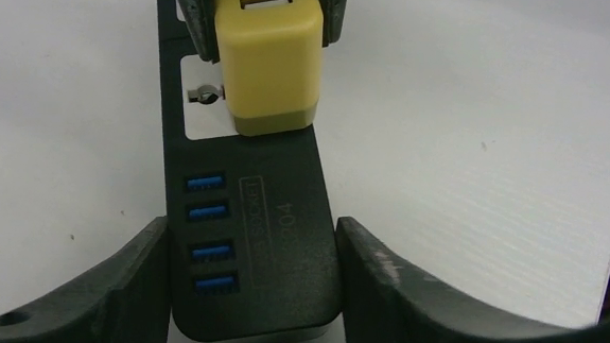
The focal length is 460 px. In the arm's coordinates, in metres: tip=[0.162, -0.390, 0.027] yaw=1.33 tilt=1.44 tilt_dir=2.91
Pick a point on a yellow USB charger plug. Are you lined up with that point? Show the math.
Yellow USB charger plug: pixel (268, 14)
Where the gripper would land, going straight down: (259, 227)
Gap right in the picture ≈ 0.010 m
Gap up in the picture ≈ 0.024 m
Picture right, in the arm's axes = (cos(yaw), sin(yaw)) = (cos(1.33), sin(1.33)) = (0.238, 0.971)
Picture up, in the arm's axes = (-sin(yaw), cos(yaw)) = (-0.971, 0.238)
Move = gap right * picture right + gap up * picture up = 0.010 * (0.238, 0.971) + 0.024 * (-0.971, 0.238) = (-0.021, 0.015) m
New position = tip + move = (0.162, -0.390) + (-0.021, 0.015) = (0.141, -0.375) m
Distance to move = sqrt((-0.021)^2 + 0.015^2) = 0.026 m
Lined up (within 0.02 m)? 0.026 >= 0.02, so no
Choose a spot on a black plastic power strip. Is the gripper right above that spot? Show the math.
Black plastic power strip: pixel (256, 288)
Where the gripper would land, going straight down: (259, 227)
Gap right in the picture ≈ 0.001 m
Gap up in the picture ≈ -0.024 m
Picture right, in the arm's axes = (cos(yaw), sin(yaw)) = (cos(1.33), sin(1.33)) = (0.238, 0.971)
Picture up, in the arm's axes = (-sin(yaw), cos(yaw)) = (-0.971, 0.238)
Move = gap right * picture right + gap up * picture up = 0.001 * (0.238, 0.971) + (-0.024) * (-0.971, 0.238) = (0.024, -0.005) m
New position = tip + move = (0.162, -0.390) + (0.024, -0.005) = (0.186, -0.395) m
Distance to move = sqrt(0.024^2 + (-0.005)^2) = 0.025 m
Lined up (within 0.02 m)? 0.025 >= 0.02, so no
